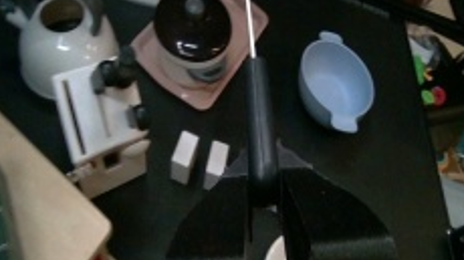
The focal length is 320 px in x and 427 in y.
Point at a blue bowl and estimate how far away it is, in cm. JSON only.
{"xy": [335, 79], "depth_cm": 51.9}
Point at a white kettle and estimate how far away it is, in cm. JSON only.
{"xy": [47, 25], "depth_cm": 41.2}
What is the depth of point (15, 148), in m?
0.26
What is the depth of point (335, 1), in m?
0.65
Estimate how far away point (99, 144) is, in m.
0.29
